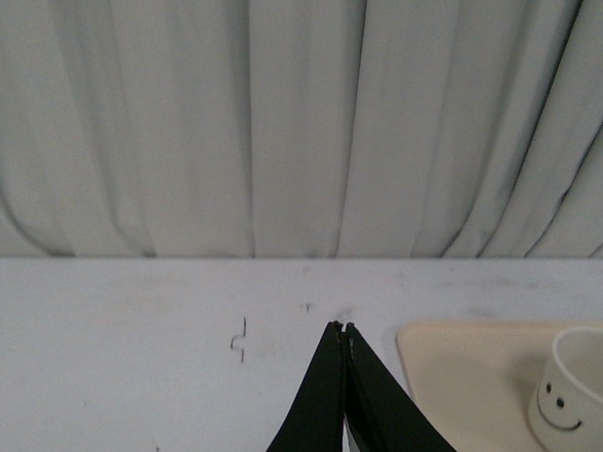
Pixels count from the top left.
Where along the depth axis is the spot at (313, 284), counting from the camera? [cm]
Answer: 54.6 cm
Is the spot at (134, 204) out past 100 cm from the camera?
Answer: no
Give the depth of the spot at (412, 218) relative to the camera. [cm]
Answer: 55.0 cm
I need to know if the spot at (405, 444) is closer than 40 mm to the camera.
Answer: no
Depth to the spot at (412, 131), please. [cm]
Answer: 47.3 cm
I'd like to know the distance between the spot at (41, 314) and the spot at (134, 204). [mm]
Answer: 171 mm
